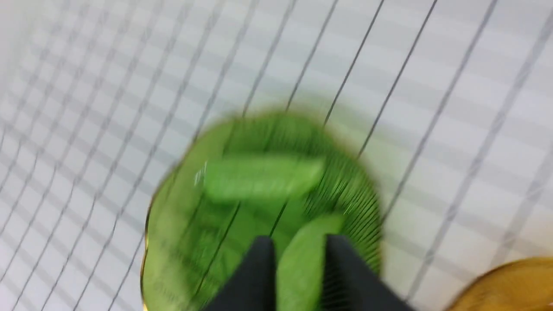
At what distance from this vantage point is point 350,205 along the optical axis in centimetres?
35.6

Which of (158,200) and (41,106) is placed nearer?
(158,200)

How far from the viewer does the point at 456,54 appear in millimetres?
371

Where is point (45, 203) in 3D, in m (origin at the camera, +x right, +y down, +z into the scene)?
(-0.351, 0.059, 0.576)

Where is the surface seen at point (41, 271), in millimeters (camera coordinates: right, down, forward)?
(-335, 150, 542)

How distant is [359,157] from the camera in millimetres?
387

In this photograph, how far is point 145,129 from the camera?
529 millimetres

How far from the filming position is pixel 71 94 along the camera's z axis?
0.615 m

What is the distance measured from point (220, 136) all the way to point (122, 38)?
0.298m

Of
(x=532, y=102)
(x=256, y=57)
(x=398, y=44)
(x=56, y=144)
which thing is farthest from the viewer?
(x=56, y=144)

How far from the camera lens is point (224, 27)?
1.678ft

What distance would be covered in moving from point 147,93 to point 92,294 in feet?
0.890

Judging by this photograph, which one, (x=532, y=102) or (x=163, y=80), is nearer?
(x=532, y=102)

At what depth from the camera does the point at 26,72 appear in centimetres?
68.0

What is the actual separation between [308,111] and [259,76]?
3.32 inches

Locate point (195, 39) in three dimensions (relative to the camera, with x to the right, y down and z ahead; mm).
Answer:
(-121, -166, 530)

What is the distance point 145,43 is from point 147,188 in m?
0.219

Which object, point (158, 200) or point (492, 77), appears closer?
point (492, 77)

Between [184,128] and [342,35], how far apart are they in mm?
225

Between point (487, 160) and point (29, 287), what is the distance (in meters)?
0.594

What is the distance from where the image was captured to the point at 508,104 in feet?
1.127

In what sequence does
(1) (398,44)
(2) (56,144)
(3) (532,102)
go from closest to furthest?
(3) (532,102)
(1) (398,44)
(2) (56,144)

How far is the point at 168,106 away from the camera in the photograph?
521 millimetres
